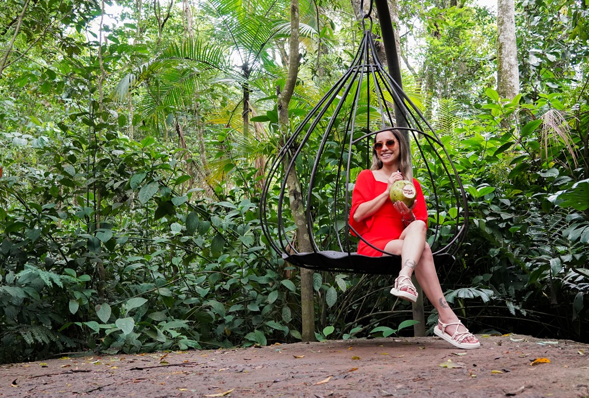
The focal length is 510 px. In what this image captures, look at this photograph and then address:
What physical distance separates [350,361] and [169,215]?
1.76 m

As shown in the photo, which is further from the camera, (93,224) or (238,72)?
(238,72)

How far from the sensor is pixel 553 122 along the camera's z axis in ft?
9.25

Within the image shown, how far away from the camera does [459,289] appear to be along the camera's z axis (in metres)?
3.03

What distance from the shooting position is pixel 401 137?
278 cm

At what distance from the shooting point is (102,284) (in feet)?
11.4

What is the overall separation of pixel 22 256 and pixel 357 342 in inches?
83.9

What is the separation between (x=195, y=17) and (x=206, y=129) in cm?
443

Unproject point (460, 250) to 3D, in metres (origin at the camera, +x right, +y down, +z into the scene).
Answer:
(1.12, 0.35, 3.45)

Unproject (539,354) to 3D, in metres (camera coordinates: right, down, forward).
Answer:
(1.05, 0.67, 2.20)

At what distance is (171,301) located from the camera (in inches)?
135

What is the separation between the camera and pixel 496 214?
329 centimetres

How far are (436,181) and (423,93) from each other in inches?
71.8

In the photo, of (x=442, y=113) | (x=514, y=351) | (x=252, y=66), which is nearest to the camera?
(x=514, y=351)

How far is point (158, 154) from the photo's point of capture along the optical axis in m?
3.43

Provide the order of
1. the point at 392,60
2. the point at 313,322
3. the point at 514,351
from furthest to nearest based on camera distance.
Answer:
the point at 313,322
the point at 392,60
the point at 514,351

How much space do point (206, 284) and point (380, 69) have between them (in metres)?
2.31

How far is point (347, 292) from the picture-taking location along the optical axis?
359 centimetres

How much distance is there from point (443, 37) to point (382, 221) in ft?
30.8

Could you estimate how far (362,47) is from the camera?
2.47 metres

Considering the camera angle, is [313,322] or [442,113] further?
[442,113]

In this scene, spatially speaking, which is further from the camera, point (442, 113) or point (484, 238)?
point (442, 113)

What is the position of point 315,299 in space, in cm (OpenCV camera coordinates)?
(15, 71, 359)
